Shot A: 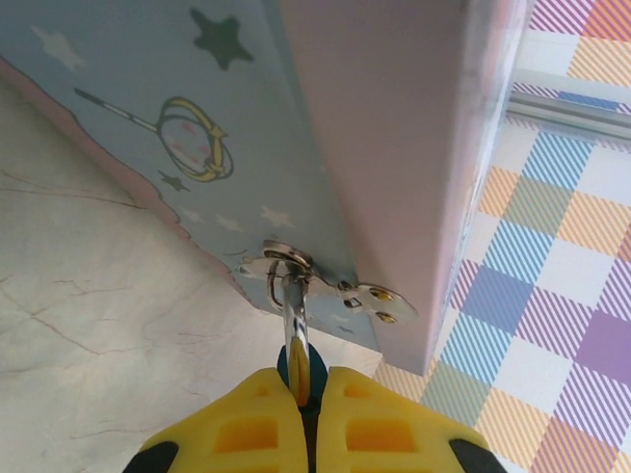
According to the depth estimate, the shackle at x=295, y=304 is 9.2 cm from the camera.
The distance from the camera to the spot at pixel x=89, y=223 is 11.0 cm.
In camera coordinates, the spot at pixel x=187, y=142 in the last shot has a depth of 7.6 cm.
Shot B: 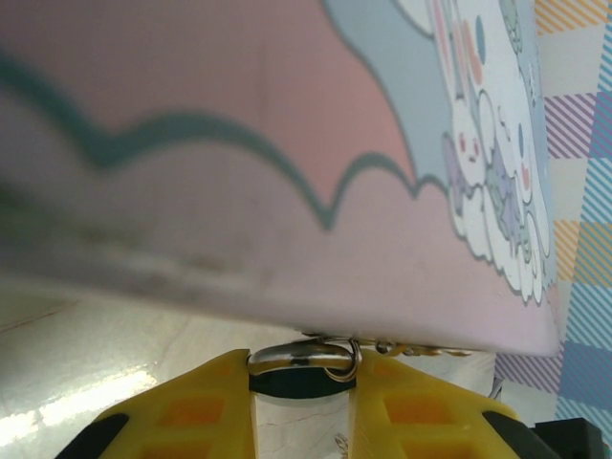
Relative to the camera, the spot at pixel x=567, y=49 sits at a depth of 52.5 cm.
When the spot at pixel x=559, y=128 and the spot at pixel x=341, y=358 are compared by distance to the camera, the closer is the spot at pixel x=341, y=358.
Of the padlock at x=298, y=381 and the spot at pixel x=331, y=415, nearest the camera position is the padlock at x=298, y=381.
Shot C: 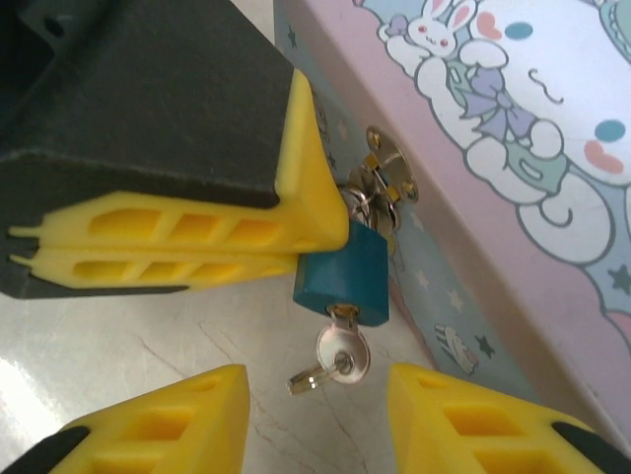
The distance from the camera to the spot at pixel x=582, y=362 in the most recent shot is 7.4 cm.
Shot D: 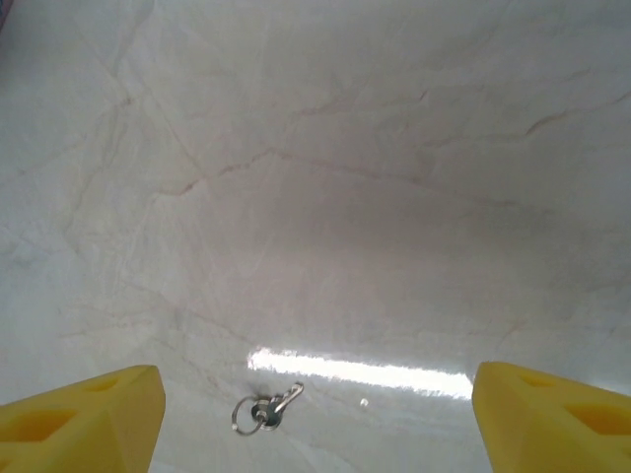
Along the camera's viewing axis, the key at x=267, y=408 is 17.2 cm out.
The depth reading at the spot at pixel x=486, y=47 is 12.0 cm.
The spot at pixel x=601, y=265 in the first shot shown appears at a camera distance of 64.8 cm.
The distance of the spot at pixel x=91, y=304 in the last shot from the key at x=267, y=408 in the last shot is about 11.8 cm.
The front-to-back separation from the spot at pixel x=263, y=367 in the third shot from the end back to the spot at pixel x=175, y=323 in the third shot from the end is 4.5 cm.
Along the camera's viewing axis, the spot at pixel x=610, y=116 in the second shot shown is 50.0 cm out.
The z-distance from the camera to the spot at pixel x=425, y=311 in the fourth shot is 13.8 cm.
